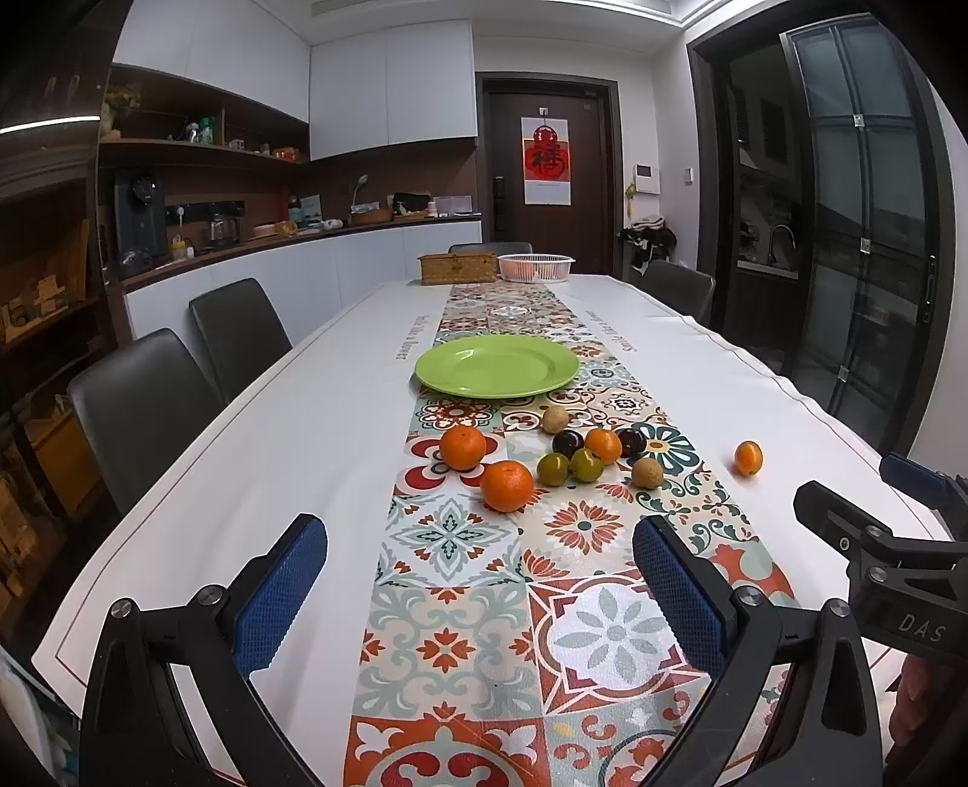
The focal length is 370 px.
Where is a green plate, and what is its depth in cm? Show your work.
Pixel: (475, 367)
Endpoints: (415, 366), (578, 366)
Span in pixels = 578 - 415 = 163 px
True span ≈ 21.6 cm
Depth = focal length · true span / span in pixels = 370 · 21.6 / 163 = 49.0 cm
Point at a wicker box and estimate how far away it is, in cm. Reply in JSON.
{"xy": [465, 266], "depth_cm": 117.4}
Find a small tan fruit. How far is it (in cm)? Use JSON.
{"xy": [647, 471], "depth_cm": 28.2}
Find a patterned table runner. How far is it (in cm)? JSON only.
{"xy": [519, 654], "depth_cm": 17.5}
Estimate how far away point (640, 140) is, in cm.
188.2
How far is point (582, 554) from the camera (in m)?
0.24
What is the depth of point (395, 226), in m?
1.95
